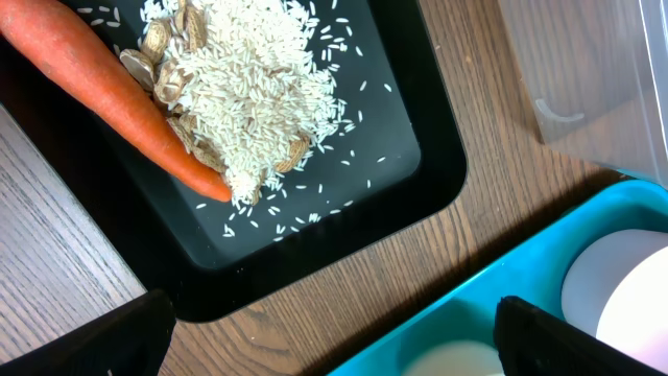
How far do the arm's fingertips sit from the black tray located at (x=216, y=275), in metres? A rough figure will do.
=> 0.15 m
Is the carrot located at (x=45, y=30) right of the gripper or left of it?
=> left
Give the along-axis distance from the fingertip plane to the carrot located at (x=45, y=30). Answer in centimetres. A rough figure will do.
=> 9 cm
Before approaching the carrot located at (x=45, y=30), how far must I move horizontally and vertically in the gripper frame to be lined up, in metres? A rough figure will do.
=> 0.13 m to the left, then 0.07 m up
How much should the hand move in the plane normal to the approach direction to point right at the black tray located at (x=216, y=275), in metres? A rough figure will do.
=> 0.08 m to the left, then 0.07 m down
